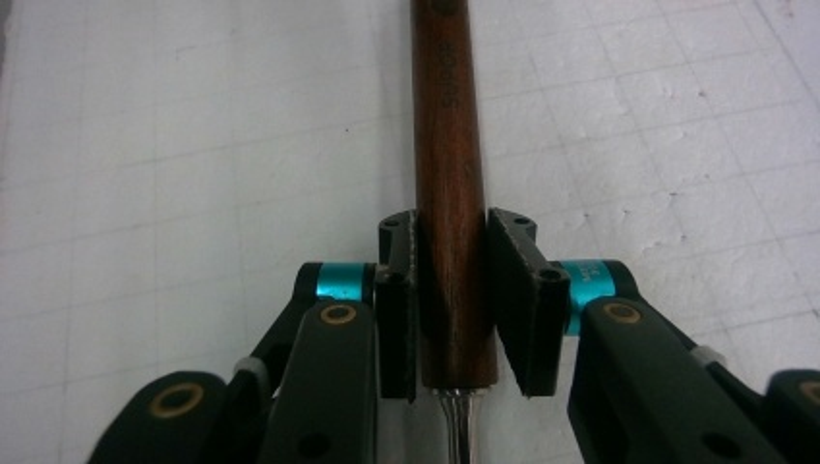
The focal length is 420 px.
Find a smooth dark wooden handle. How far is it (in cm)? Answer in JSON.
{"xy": [457, 321], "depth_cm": 8.3}
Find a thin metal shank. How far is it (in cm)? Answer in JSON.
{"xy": [459, 401], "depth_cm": 8.0}
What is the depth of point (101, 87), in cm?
13.3
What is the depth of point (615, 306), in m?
0.07
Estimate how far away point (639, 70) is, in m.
0.13
